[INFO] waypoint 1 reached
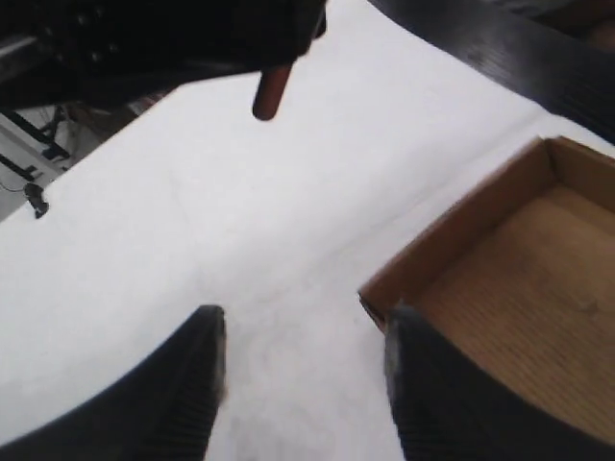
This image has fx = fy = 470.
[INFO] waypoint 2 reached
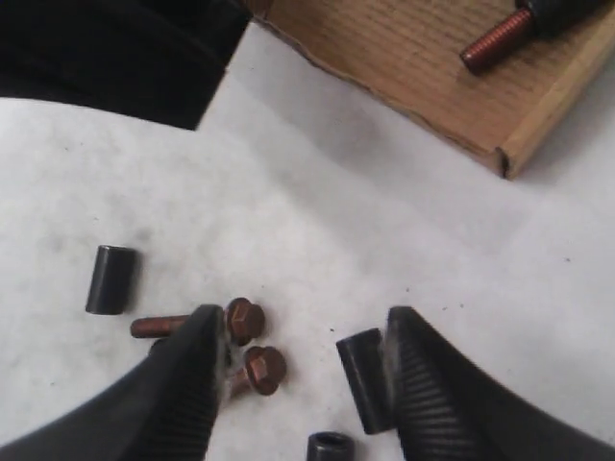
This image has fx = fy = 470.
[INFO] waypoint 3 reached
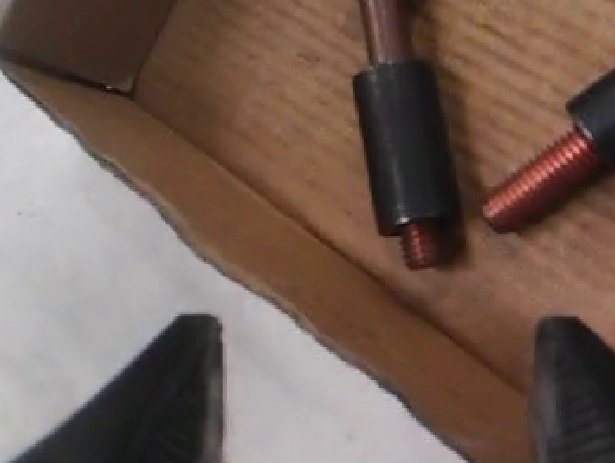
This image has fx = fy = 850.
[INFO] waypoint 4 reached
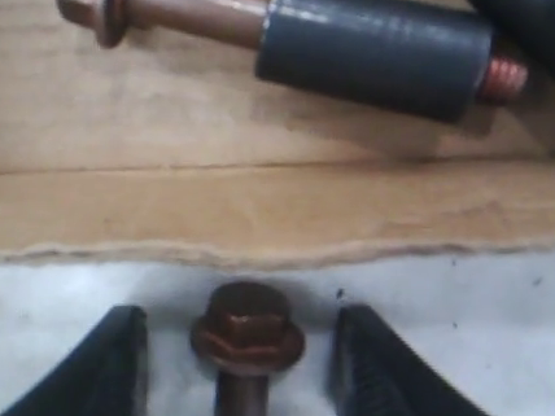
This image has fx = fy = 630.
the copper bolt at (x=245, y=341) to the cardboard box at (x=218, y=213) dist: 2.5 cm
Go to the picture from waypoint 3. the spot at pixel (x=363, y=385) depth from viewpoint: 19.2 cm
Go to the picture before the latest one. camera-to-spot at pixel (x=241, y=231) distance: 17.6 cm
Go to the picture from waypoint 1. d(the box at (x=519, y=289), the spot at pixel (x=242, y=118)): 35.5 cm
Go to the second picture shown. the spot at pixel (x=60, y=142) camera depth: 29.3 cm
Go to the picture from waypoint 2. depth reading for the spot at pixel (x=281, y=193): 22.1 cm
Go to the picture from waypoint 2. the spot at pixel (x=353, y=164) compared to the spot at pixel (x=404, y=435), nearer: The spot at pixel (x=404, y=435)
